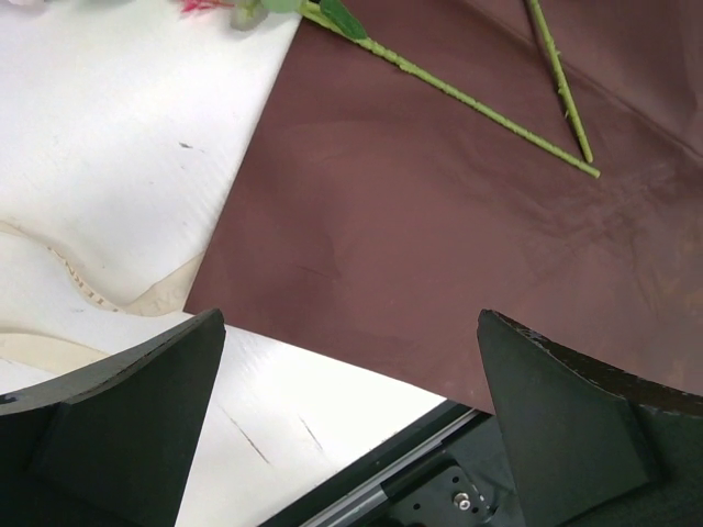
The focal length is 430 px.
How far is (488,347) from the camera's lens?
5.41 inches

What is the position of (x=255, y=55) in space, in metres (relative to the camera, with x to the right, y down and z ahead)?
(-0.061, -0.135, 0.270)

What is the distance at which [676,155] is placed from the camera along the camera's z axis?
0.36 metres

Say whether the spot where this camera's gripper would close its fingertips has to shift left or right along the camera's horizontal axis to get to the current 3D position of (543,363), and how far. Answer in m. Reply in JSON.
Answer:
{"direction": "right", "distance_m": 0.045}

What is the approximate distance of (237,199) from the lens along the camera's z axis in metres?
0.29

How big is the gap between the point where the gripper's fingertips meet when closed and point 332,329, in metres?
0.17

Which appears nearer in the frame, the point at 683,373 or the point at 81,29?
the point at 81,29

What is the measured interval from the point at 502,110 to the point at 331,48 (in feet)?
0.43

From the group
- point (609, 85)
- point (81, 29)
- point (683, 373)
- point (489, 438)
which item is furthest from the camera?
point (683, 373)

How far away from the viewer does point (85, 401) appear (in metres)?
0.07

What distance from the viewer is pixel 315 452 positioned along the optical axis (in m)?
0.34

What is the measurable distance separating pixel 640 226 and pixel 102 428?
416mm

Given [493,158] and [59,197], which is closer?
[59,197]

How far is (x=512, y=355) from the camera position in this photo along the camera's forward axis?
11.7 cm

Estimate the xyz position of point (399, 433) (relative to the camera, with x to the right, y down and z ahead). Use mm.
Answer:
(38, 134, 354)

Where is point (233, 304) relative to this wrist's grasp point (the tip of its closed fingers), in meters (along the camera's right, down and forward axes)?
(-0.081, 0.007, 0.150)

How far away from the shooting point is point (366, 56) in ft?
0.93

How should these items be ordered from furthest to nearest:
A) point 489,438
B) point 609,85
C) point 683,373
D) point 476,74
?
point 683,373 → point 489,438 → point 609,85 → point 476,74

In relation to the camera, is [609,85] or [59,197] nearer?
[59,197]

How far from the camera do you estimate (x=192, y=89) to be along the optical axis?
26.6cm

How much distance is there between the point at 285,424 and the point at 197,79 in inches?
9.77

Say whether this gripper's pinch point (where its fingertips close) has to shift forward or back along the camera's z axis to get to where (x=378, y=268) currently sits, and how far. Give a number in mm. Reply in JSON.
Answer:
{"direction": "forward", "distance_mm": 170}

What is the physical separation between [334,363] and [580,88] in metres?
0.28

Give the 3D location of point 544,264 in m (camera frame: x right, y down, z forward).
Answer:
(0.157, -0.005, 0.352)

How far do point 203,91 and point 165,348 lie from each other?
0.21 metres

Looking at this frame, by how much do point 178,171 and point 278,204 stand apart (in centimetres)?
6.6

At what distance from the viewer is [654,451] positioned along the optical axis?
2.44 inches
